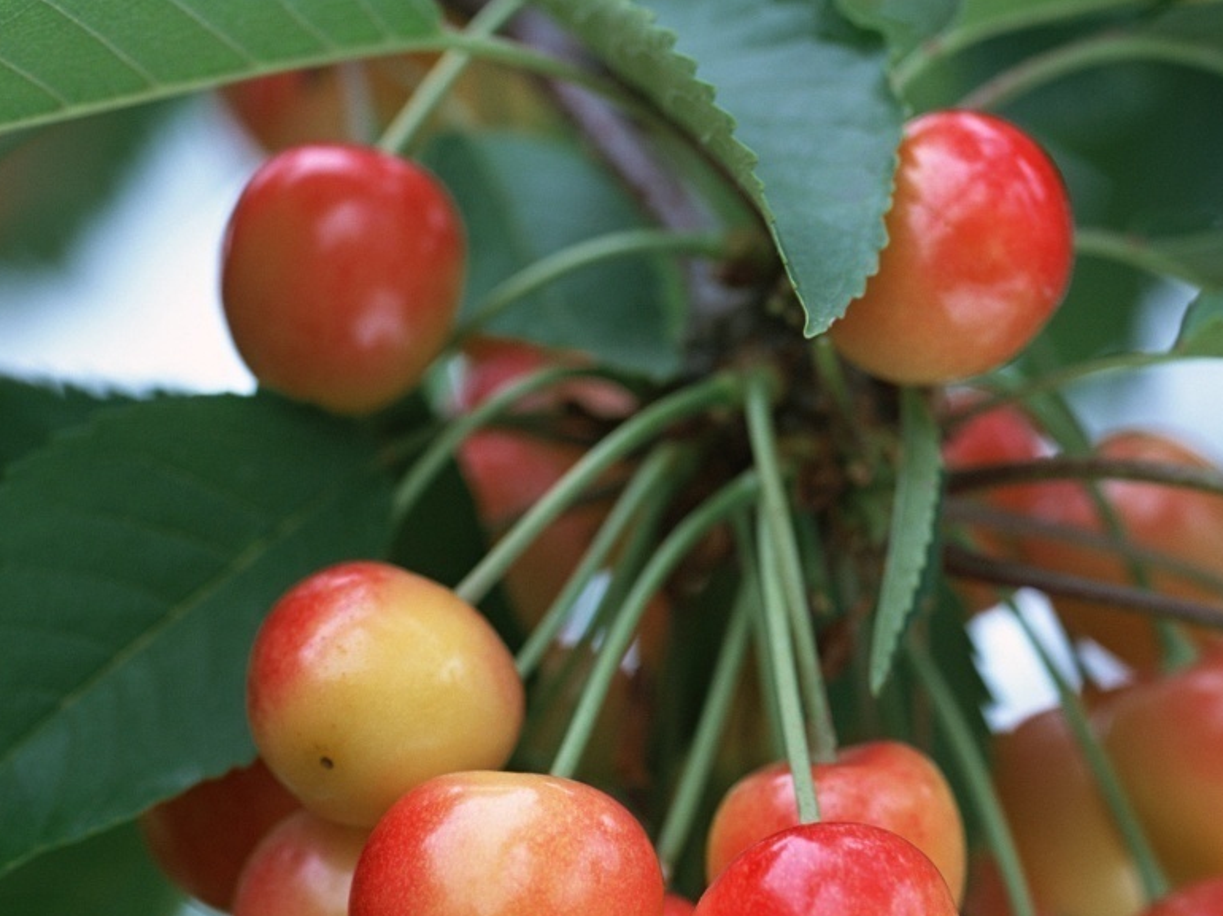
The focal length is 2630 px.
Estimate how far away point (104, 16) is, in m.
0.18
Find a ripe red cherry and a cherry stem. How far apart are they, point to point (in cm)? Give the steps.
Ripe red cherry: at (505, 915), depth ≈ 16.7 cm
Cherry stem: at (787, 565), depth ≈ 19.0 cm
Gap across the image ≈ 2.8 cm
Depth gap = 19.0 − 16.7 = 2.3 cm
Total distance = √(gap across the image² + depth gap²) = √(2.8² + 2.3²) = 3.6 cm
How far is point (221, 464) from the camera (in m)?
0.20
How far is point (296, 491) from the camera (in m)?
0.21
